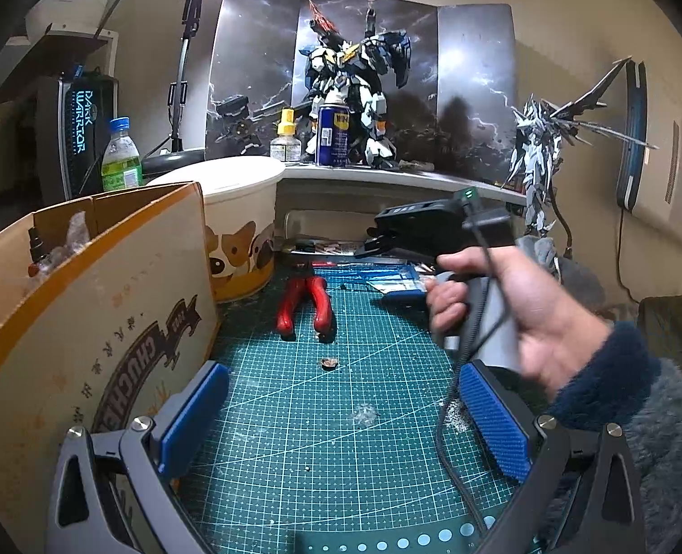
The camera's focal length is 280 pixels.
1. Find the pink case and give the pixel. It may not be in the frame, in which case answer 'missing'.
missing
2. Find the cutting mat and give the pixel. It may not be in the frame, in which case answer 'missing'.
(299, 432)
